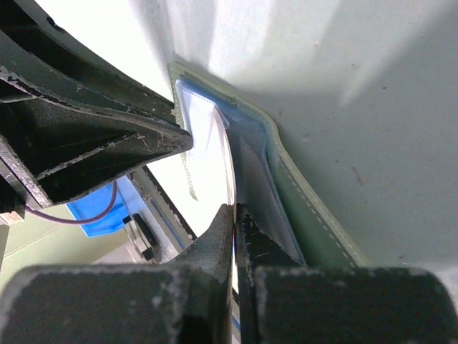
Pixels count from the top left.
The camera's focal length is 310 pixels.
Operator: State the lateral offset of the holder at (303, 208) with respect to the gripper tips.
Robot: 2.8 cm right
